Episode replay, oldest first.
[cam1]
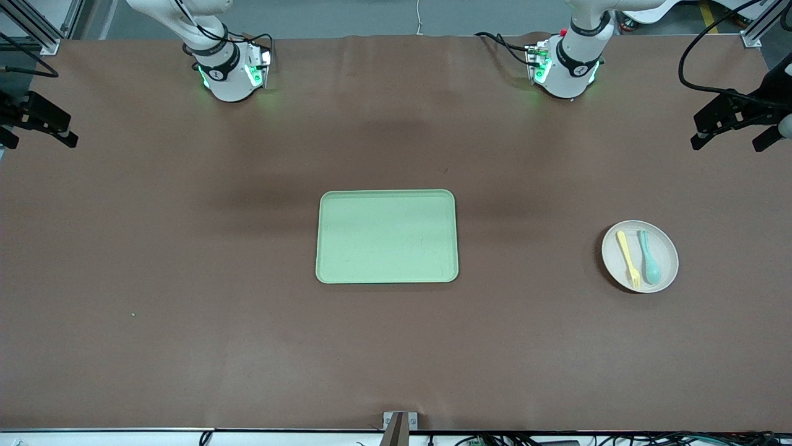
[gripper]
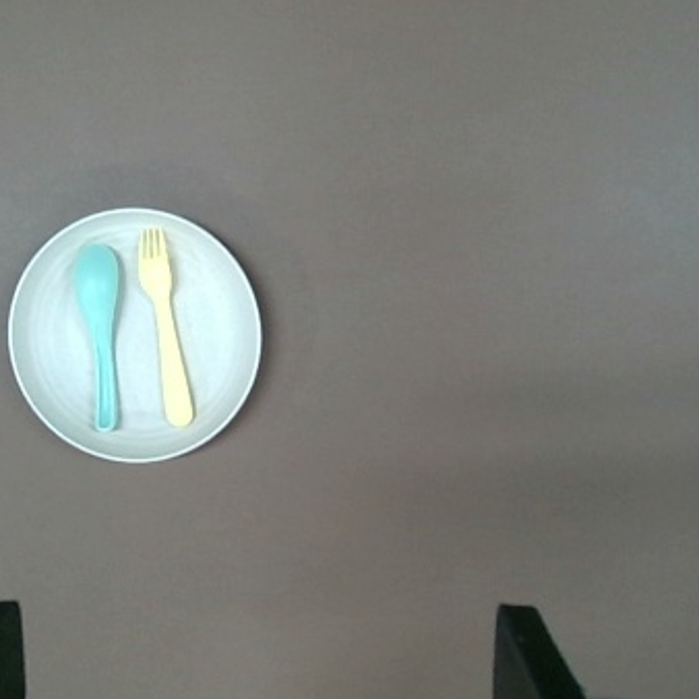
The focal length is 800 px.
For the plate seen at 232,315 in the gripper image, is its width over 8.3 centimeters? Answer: Yep.
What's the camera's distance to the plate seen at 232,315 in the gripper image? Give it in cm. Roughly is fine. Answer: 64 centimeters.
